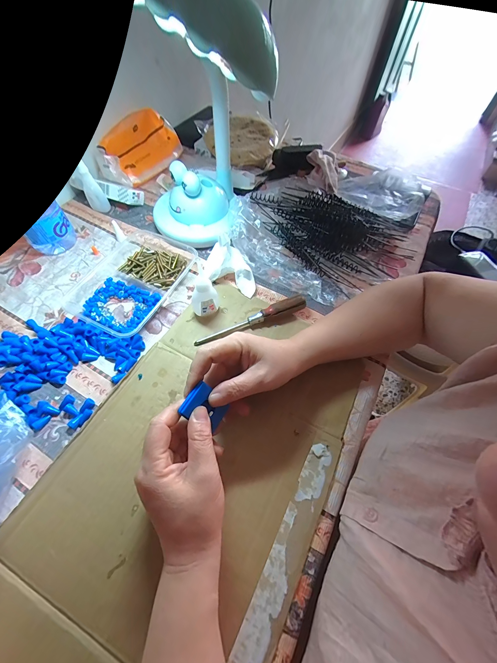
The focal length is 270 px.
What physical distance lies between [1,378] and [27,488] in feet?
0.436

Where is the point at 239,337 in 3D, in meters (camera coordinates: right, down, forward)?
(-0.008, 0.006, 0.261)

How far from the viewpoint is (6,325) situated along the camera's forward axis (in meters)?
0.352

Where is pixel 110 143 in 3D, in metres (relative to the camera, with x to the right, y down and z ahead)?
(-0.247, -0.338, 0.480)

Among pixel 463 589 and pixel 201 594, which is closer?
pixel 463 589

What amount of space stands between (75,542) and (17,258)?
1.343 feet

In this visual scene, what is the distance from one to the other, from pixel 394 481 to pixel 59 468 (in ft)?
1.042

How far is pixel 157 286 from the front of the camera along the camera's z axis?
381 millimetres

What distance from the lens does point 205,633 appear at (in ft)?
0.587

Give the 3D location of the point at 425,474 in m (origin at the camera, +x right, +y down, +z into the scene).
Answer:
(0.145, 0.117, 0.218)

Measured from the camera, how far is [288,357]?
27.5 centimetres

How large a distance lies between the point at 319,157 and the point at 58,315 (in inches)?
20.61

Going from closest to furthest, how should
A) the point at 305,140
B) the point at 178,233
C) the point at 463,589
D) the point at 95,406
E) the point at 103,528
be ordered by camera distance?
1. the point at 463,589
2. the point at 103,528
3. the point at 95,406
4. the point at 178,233
5. the point at 305,140

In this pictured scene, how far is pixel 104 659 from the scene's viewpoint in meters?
0.203

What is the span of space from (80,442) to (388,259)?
0.491 meters

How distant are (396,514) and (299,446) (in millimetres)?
99

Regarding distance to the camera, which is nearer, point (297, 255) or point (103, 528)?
point (103, 528)

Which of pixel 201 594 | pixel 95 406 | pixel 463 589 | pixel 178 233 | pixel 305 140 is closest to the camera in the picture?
pixel 463 589

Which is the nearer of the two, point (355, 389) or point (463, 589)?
point (463, 589)

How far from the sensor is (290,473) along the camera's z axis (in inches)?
10.83

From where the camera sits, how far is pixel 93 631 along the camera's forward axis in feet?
0.692

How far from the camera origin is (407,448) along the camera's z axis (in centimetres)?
24.1

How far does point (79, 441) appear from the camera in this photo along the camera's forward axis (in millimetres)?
277
